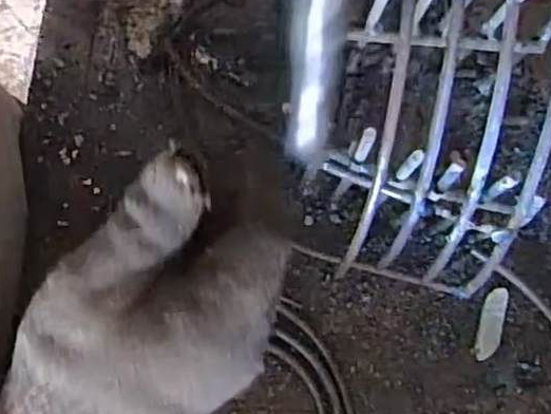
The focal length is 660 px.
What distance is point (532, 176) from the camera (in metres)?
0.28

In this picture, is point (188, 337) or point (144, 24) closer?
point (188, 337)

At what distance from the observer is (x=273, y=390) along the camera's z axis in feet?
1.16

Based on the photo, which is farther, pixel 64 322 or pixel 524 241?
pixel 524 241

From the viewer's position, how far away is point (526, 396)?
36.1 centimetres

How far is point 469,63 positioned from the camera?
0.39 meters

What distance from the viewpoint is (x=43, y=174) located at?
0.36 meters

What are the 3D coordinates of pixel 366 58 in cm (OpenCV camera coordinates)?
(5.3, -8.6, 38.8)

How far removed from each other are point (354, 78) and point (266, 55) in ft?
0.17

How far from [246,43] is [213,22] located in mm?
23

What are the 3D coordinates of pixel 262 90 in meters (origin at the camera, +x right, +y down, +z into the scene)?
(-0.008, -0.067, 0.379)

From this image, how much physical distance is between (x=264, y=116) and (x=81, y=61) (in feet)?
0.36

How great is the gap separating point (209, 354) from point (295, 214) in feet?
0.50

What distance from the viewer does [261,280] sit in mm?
242

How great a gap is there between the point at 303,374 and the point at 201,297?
14.0 cm

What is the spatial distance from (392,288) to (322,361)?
5.6 cm

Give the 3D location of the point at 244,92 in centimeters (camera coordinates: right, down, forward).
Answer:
(-1.8, -6.6, 38.0)

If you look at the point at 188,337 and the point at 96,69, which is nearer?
the point at 188,337

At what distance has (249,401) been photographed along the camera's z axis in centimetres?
35.3

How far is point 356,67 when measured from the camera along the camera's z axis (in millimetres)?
385

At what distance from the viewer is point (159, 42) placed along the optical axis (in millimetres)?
382
